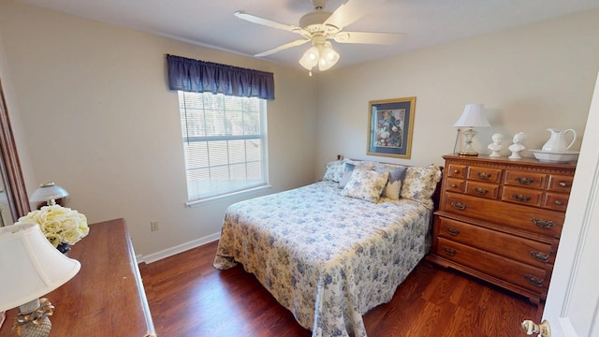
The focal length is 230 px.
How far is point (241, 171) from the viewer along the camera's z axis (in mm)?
3107

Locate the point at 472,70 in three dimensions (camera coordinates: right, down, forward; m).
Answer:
(1.73, -0.98, 2.31)

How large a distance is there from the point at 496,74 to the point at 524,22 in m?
0.41

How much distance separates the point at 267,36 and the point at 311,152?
77.9 inches

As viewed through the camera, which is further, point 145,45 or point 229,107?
point 229,107

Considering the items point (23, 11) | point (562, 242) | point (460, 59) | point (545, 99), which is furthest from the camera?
point (460, 59)

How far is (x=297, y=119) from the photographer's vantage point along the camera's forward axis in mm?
3521

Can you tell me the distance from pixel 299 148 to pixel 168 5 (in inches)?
92.8

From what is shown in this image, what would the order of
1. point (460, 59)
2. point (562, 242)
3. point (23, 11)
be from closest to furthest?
1. point (562, 242)
2. point (23, 11)
3. point (460, 59)

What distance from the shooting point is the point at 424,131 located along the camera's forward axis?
2.72m

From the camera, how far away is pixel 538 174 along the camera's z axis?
1.74 meters

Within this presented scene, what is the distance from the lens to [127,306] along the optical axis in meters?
0.85

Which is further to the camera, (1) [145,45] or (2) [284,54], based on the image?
(2) [284,54]

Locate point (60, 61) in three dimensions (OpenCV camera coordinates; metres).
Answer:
(-1.89, -0.85, 1.82)

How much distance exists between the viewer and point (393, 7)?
167cm

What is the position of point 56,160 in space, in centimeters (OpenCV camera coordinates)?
(-199, -7, 189)

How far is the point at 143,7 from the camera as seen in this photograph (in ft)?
5.58

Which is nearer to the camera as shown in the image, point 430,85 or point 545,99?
point 545,99

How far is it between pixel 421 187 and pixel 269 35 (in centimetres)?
216

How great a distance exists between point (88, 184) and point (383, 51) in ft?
10.7

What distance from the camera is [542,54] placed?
6.39ft

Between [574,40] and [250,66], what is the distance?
118 inches

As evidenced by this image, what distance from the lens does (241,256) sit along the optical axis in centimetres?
221
